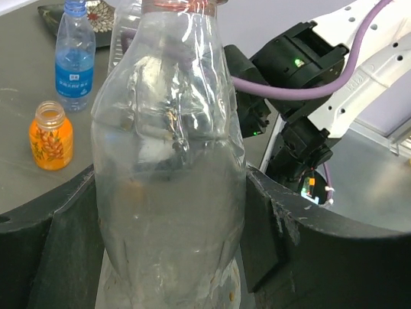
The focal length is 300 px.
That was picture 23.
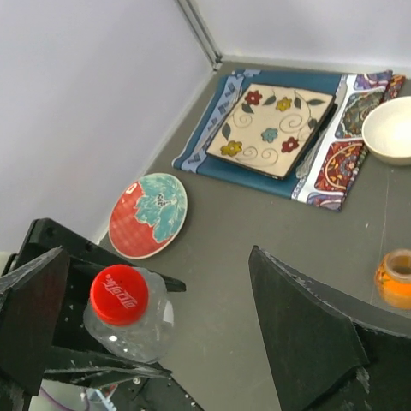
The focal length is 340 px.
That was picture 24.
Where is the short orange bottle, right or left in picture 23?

left

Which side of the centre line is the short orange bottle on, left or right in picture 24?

right

